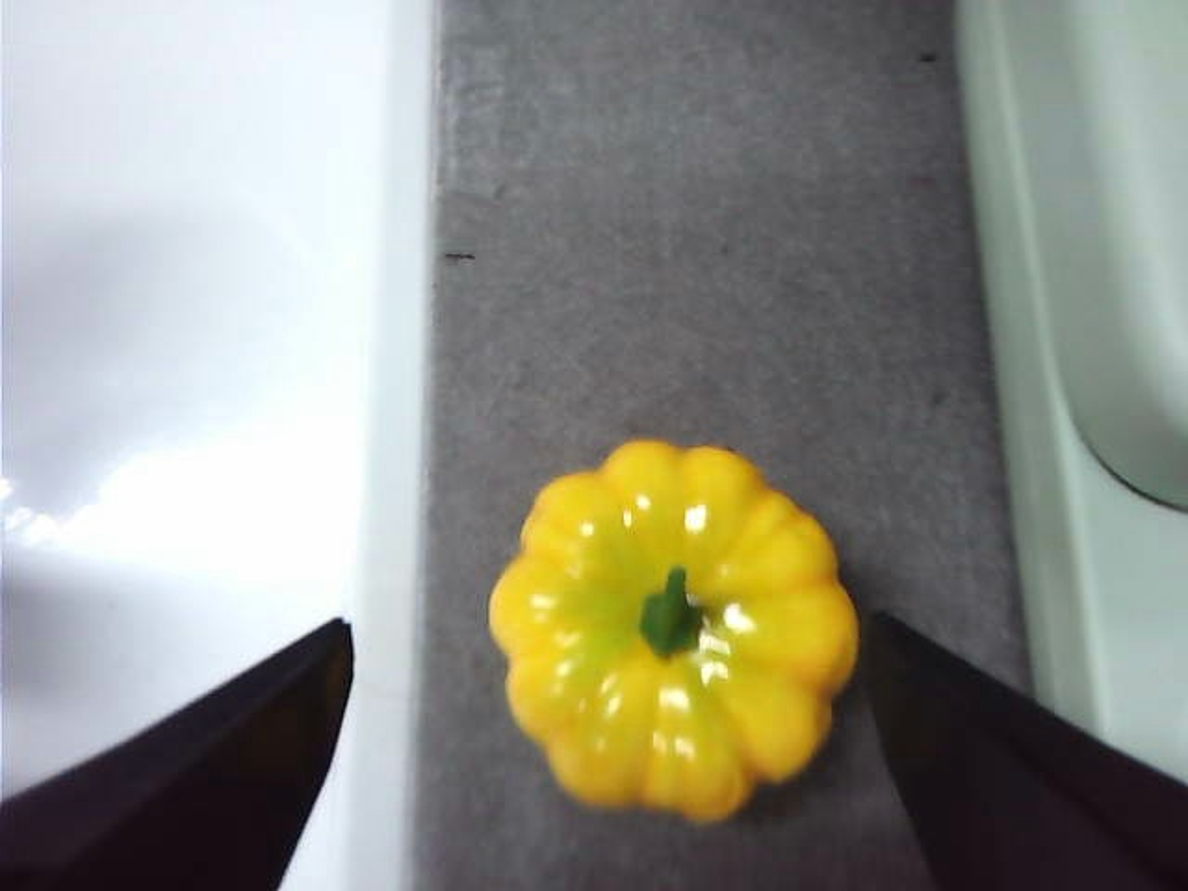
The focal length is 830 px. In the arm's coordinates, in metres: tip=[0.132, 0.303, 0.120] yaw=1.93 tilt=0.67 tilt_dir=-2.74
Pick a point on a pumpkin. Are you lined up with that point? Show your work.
Pumpkin: at (672, 622)
Spot straight below the gripper: (619, 658)
Error right in the picture ≈ 0.011 m
Error up in the picture ≈ 0.007 m
Picture right, in the arm's axes = (cos(yaw), sin(yaw)) = (cos(1.93), sin(1.93)) = (-0.352, 0.936)
Picture up, in the arm's axes = (-sin(yaw), cos(yaw)) = (-0.936, -0.352)
Move = error right × picture right + error up × picture up = 0.011 × (-0.352, 0.936) + 0.007 × (-0.936, -0.352) = (-0.010, 0.008) m
Goal = tip + move = (0.132, 0.303) + (-0.010, 0.008) = (0.122, 0.311) m
Length of the move = √((-0.010)² + 0.008²) = 0.013 m
Lined up (within 0.02 m)? 0.013 < 0.02, so yes
